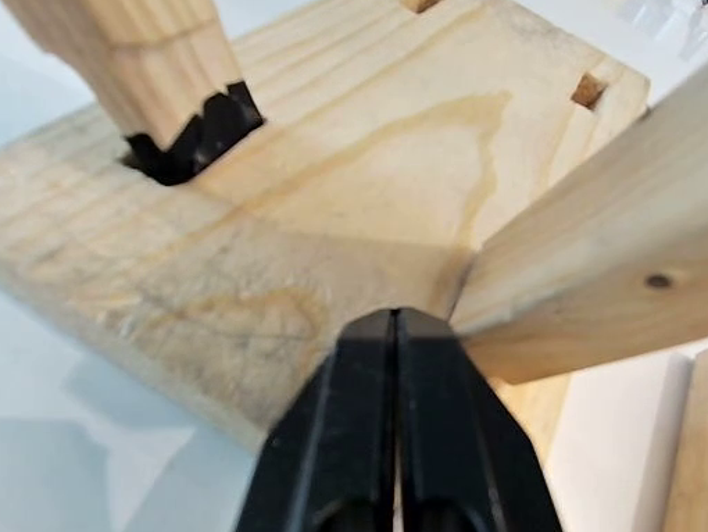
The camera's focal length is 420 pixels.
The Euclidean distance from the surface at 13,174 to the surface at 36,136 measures 0.5in.
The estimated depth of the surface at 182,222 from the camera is 4.5in.
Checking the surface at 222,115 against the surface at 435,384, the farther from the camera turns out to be the surface at 222,115.
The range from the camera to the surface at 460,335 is 3.8in.
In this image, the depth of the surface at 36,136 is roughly 4.8in.
